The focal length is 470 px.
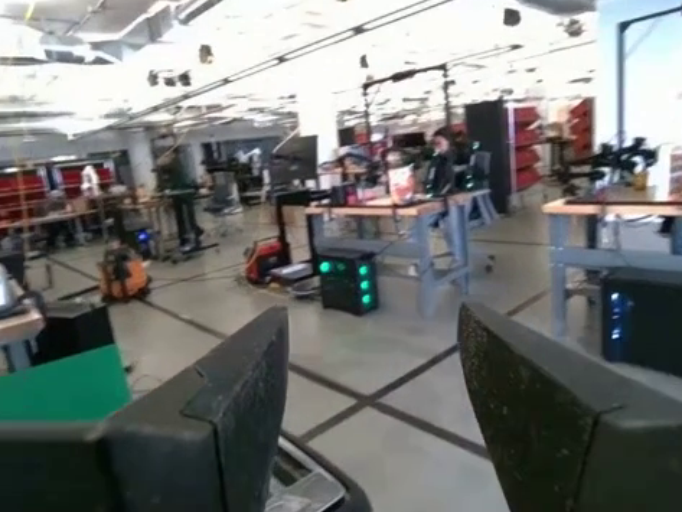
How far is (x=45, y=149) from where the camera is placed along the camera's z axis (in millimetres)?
5054

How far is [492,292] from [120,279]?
386.0 cm

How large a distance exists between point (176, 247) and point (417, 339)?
374.1 cm

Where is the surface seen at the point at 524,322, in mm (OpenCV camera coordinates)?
(1283, 465, 3338)

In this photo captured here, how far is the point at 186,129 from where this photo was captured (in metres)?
5.484

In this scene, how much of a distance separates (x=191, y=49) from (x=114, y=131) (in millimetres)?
1299

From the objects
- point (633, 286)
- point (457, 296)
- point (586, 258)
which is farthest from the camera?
point (457, 296)

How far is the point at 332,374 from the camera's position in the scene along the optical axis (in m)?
2.900

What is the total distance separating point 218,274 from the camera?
5553mm

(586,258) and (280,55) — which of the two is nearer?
(586,258)

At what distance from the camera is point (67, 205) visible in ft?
17.116

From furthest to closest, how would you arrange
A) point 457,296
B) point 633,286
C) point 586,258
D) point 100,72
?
point 100,72
point 457,296
point 586,258
point 633,286

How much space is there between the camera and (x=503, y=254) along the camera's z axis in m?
5.052

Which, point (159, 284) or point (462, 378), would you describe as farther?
point (159, 284)

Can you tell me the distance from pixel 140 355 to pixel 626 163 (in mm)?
3567

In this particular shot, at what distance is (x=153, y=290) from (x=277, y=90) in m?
2.751

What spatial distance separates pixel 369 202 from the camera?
150.27 inches

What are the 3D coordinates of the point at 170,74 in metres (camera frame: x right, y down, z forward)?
(-1.942, -2.073, 5.243)

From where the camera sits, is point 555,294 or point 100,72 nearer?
point 555,294

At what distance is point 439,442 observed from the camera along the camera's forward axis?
2.118 metres

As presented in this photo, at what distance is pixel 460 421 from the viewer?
7.359ft

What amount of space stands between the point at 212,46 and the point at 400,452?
15.887ft

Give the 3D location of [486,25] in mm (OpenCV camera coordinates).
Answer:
(1575, -2500, 5107)
